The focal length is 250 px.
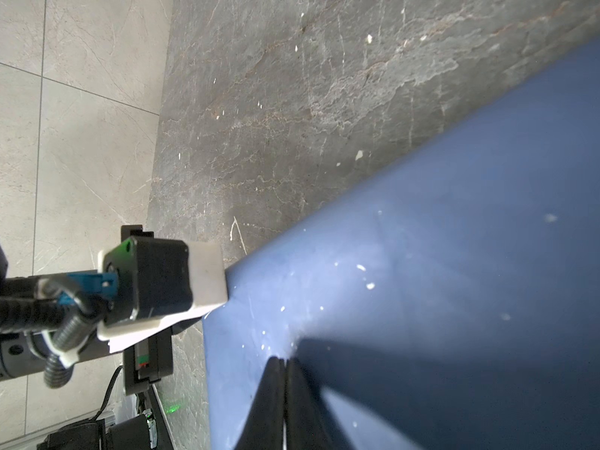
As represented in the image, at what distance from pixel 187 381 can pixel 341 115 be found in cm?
35.9

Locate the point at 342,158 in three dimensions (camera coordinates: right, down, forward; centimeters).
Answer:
(2.8, -4.2, 17.2)

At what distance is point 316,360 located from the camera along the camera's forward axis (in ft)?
0.27

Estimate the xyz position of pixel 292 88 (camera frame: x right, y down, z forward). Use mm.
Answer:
(-7, -106, 211)

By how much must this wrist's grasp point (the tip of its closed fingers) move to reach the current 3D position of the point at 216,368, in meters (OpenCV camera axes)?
(-0.039, 0.019, 0.033)

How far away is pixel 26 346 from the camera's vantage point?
0.14 metres

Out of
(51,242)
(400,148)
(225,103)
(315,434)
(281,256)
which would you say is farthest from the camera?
(51,242)

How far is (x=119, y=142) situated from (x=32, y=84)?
14.8cm

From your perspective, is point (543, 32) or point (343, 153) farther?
point (343, 153)

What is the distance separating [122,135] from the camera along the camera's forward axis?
1.704ft

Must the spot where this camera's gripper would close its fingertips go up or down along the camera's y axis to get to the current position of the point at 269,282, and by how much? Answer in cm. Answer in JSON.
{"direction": "up", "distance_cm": 2.8}

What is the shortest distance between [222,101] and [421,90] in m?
0.24

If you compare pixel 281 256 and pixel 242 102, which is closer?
pixel 281 256

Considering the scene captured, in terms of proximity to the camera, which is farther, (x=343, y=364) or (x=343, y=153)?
(x=343, y=153)

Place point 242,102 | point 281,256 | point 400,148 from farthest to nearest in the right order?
point 242,102, point 400,148, point 281,256

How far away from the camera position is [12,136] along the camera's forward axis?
1.369ft

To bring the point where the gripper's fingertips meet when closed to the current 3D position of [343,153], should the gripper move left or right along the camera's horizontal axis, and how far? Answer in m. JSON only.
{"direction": "right", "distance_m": 0.033}

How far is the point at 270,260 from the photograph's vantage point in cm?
10.6

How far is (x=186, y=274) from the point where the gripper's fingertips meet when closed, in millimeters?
66

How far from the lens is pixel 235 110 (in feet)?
0.91

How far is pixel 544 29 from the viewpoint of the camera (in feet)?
0.35

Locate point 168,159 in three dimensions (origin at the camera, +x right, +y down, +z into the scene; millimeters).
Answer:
(-230, -107, 431)

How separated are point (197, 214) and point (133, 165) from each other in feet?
1.09

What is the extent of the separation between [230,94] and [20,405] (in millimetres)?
776

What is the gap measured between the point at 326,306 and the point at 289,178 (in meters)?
0.14

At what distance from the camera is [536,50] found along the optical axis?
10.8 centimetres

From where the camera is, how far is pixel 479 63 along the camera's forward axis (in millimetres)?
122
